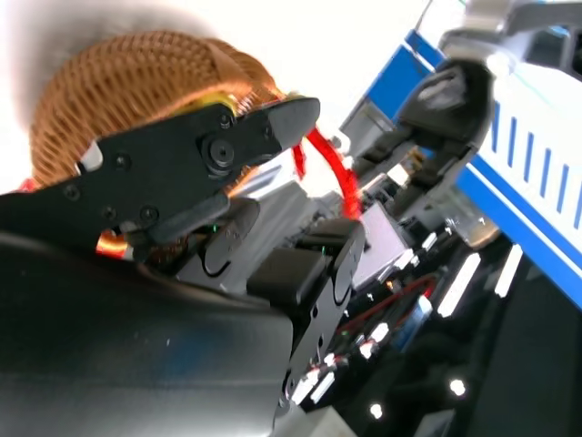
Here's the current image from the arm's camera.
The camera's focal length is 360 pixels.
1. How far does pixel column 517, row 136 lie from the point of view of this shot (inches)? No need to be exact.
about 45 inches
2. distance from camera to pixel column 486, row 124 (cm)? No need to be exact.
about 32 centimeters
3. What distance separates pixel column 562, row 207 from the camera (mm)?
about 1142 millimeters
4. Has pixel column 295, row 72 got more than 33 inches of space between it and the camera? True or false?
false
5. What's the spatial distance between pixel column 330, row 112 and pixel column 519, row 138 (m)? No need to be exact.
about 0.81 meters
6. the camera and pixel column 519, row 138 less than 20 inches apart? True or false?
false
